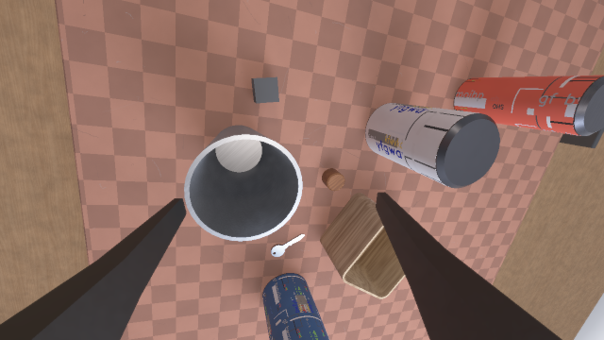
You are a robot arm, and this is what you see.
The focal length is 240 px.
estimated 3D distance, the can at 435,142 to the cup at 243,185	18.1 cm
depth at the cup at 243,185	24.7 cm
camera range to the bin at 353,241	28.9 cm
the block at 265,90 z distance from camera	23.5 cm
